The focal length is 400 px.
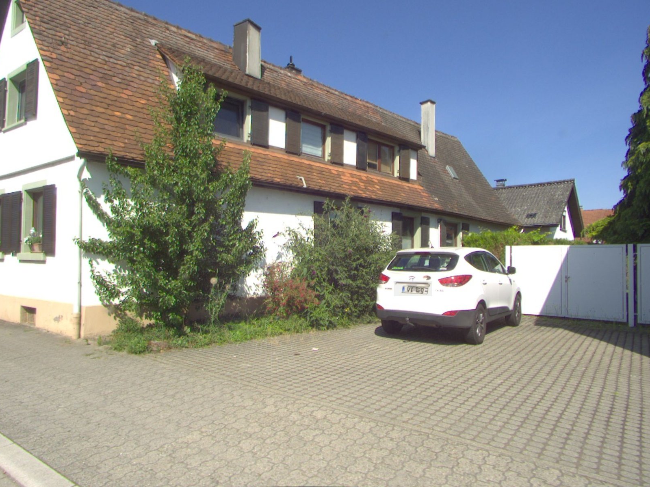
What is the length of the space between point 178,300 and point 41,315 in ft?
10.1

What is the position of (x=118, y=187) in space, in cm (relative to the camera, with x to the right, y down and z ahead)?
(-373, -97, 704)

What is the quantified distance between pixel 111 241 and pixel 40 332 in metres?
2.19

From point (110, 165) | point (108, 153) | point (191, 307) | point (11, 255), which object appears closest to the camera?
point (110, 165)

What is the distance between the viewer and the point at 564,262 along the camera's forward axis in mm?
10504

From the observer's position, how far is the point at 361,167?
1277 centimetres

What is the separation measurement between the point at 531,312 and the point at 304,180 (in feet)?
22.8

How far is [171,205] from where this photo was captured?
7.19 m

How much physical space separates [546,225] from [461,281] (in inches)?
691

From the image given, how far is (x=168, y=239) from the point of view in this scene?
6361 mm

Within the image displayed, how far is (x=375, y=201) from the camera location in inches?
458

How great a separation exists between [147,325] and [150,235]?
72.8 inches

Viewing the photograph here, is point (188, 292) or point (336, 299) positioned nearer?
point (188, 292)

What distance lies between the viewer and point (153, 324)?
7.49m

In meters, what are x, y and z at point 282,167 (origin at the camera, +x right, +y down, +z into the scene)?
(-1.09, -1.88, 10.14)

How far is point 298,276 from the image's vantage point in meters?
9.40

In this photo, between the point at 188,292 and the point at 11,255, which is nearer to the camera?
the point at 188,292

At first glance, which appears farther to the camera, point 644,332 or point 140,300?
point 644,332

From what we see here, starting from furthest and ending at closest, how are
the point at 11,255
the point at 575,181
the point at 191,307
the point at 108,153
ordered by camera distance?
the point at 575,181 > the point at 11,255 > the point at 191,307 > the point at 108,153

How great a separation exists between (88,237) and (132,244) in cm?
91

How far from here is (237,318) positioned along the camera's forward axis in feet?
27.8

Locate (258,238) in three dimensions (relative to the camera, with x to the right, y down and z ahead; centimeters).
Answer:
(-131, -10, 786)

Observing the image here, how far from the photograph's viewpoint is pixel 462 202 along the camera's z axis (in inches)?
645
